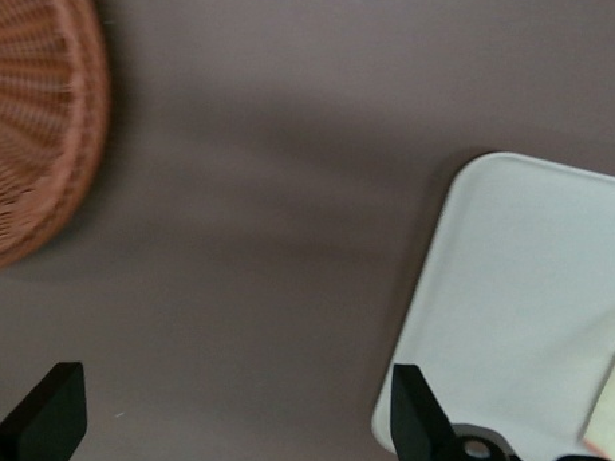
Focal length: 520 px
Ranking the surface at [409, 421] and the surface at [491, 256] by depth, the farther comes out as the surface at [491, 256].
The vector from the surface at [332, 227] to the surface at [548, 312] has a length of 18 centimeters.
The distance from the camera to the surface at [35, 142] is 36 centimeters.
Going straight from the surface at [20, 298] to the surface at [491, 256] covers 38 centimeters.
The distance from the camera to the surface at [332, 227] is 39 centimeters.
From where the picture was taken, the surface at [548, 312] is about 41 centimeters away.
The extra depth of the surface at [20, 298] over the surface at [576, 7] is 10 centimeters.
The distance separating the surface at [35, 142] and the surface at [576, 7] is roughly 38 centimeters.
